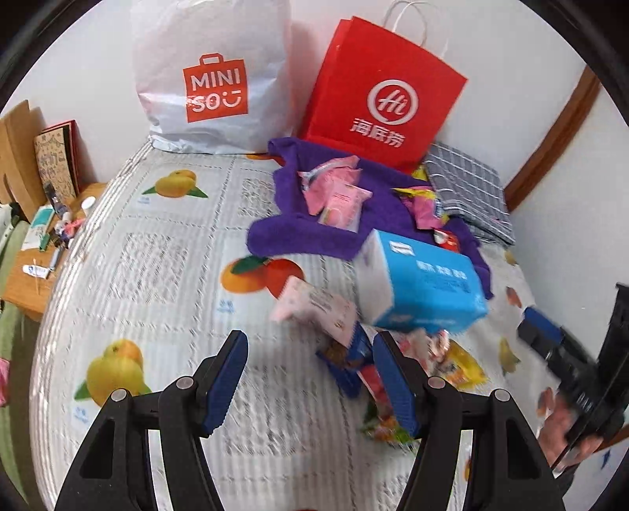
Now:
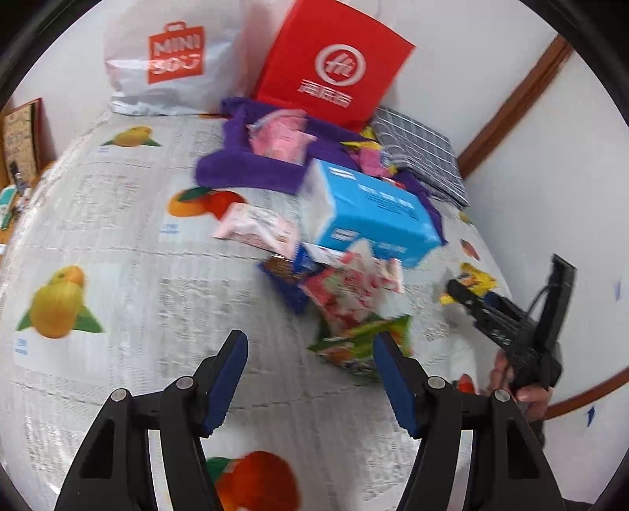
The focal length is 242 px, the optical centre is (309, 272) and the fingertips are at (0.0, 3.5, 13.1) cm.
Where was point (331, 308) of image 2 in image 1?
[382, 394]
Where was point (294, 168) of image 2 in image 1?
[350, 236]
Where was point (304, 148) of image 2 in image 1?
[360, 207]
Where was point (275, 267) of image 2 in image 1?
[332, 354]
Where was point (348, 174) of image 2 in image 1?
[407, 248]
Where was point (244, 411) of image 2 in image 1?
[296, 479]
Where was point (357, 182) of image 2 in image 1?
[415, 257]
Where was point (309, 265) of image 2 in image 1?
[365, 351]
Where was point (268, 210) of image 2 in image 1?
[325, 291]
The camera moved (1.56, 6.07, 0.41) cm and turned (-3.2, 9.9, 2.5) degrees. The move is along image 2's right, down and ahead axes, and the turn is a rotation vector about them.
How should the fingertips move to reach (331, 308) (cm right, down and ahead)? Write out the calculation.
Match in image 1: (382, 394)
Lens distortion: too large to triangulate
Depth ≈ 17.6 cm
Right of the camera = (x - centre x) * depth / focal length = (331 - 309) * 17.6 / 242 = 1.6 cm
Down from the camera = (y - centre y) * depth / focal length = (308 - 272) * 17.6 / 242 = 2.6 cm
Offset = (right, down, depth) - fingertips = (1.6, 2.6, 17.6) - (0.0, 3.5, 13.1) = (1.6, -0.9, 4.5) cm
Is that point where the fingertips would close? no
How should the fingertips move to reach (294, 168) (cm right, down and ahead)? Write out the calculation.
Match in image 1: (350, 236)
Lens distortion: too large to triangulate
Depth ≈ 24.7 cm
Right of the camera ≈ -1.7 cm
Down from the camera ≈ -11.3 cm
Offset = (right, down, depth) - fingertips = (-1.7, -11.3, 24.7) - (0.0, 3.5, 13.1) = (-1.7, -14.8, 11.6) cm
Is that point where the fingertips would close? no
